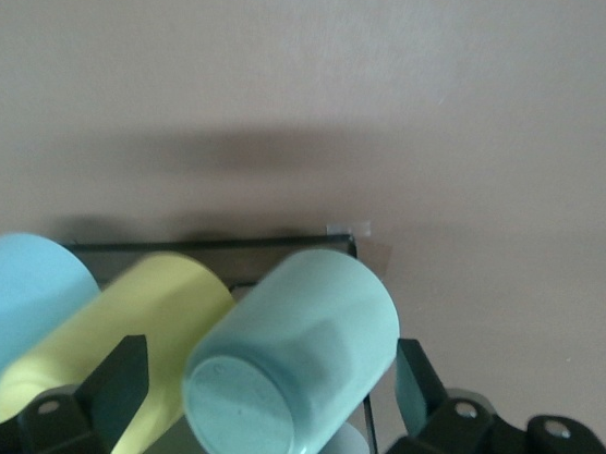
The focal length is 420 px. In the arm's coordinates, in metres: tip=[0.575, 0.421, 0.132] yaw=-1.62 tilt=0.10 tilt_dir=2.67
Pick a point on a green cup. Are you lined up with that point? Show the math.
Green cup: pixel (291, 350)
Where the gripper would land: (275, 347)
Error right in the image ≈ 0.006 m
Error up in the image ≈ 0.004 m
Image right, in the arm's axes = (cos(yaw), sin(yaw)) = (cos(-1.62), sin(-1.62)) = (-0.049, -0.999)
Image up, in the arm's axes = (-sin(yaw), cos(yaw)) = (0.999, -0.049)
Move = error right × image right + error up × image up = 0.006 × (-0.049, -0.999) + 0.004 × (0.999, -0.049) = (0.004, -0.006) m
Goal = tip + move = (0.575, 0.421) + (0.004, -0.006) = (0.579, 0.415) m
Distance to move = √(0.004² + (-0.006)²) = 0.007 m
Lined up (within 0.02 m)? 0.007 < 0.02, so yes
